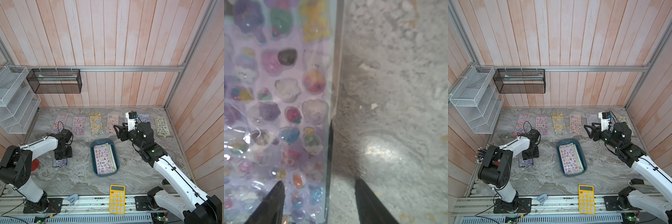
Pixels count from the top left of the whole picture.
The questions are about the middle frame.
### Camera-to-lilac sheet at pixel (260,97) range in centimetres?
7.6 cm.

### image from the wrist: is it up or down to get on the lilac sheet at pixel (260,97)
Up.

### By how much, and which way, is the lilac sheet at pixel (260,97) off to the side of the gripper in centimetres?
3.6 cm left.

